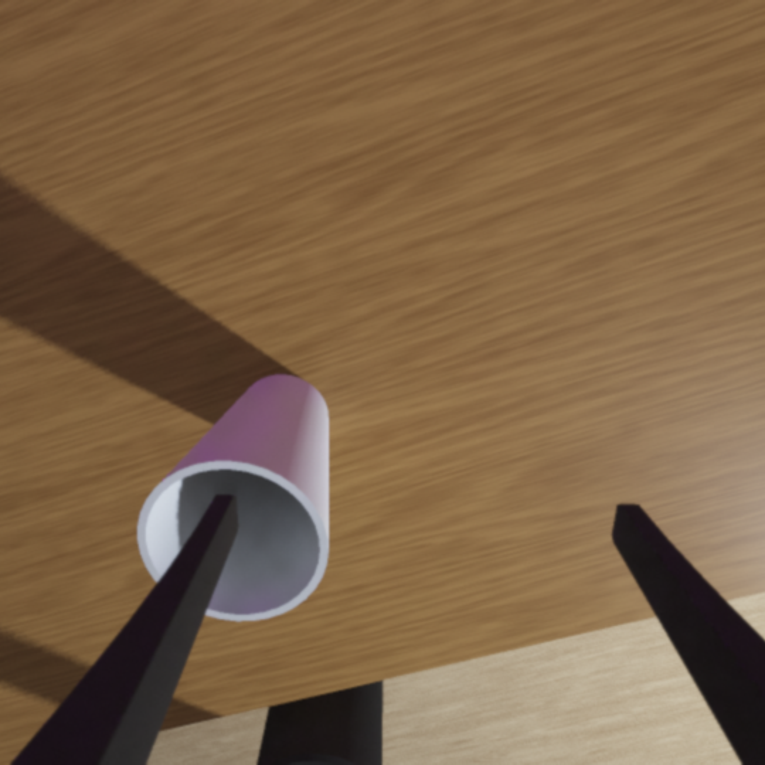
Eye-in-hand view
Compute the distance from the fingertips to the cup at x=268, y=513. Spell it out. One hundred forty-three millimetres.
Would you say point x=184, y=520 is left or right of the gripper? Left.
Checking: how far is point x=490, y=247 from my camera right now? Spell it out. Two hundred seventy-five millimetres.
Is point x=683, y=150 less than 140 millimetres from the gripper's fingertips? No.
